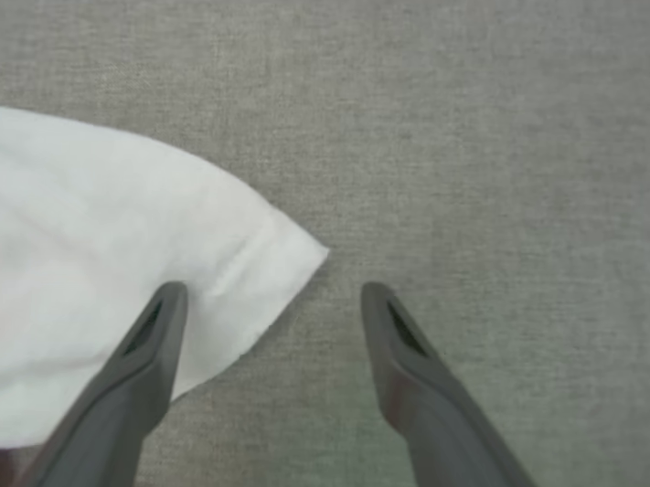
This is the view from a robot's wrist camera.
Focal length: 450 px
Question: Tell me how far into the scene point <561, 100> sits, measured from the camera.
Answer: 15.7 centimetres

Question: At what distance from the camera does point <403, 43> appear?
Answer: 16.0 centimetres

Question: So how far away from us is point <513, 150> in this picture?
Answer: 15.1 centimetres

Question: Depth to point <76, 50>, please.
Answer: 15.6 centimetres

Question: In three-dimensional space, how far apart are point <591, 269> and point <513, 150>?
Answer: 4.3 centimetres

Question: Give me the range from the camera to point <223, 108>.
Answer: 15.0 centimetres

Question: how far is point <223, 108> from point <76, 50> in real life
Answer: 6.2 centimetres

